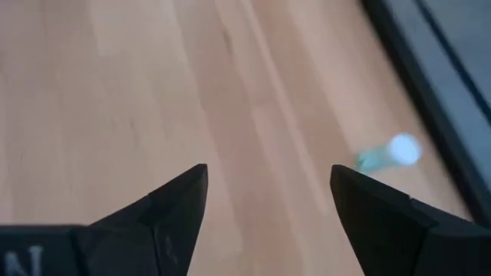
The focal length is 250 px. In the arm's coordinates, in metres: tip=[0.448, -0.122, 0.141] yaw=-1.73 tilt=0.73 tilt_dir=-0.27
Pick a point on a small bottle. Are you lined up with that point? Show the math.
Small bottle: at (400, 153)
Spot straight below the gripper: (242, 207)
Offset right in the picture ≈ 0.131 m
Offset up in the picture ≈ 0.041 m
Picture right, in the arm's axes = (cos(yaw), sin(yaw)) = (cos(-1.73), sin(-1.73)) = (-0.159, -0.987)
Picture up, in the arm's axes = (-sin(yaw), cos(yaw)) = (0.987, -0.159)
Move = offset right * picture right + offset up * picture up = 0.131 * (-0.159, -0.987) + 0.041 * (0.987, -0.159) = (0.020, -0.136) m
Goal = tip + move = (0.448, -0.122) + (0.020, -0.136) = (0.468, -0.258) m
Length of the move = sqrt(0.020^2 + (-0.136)^2) = 0.137 m
Lined up (within 0.02 m)? 0.137 >= 0.02, so no
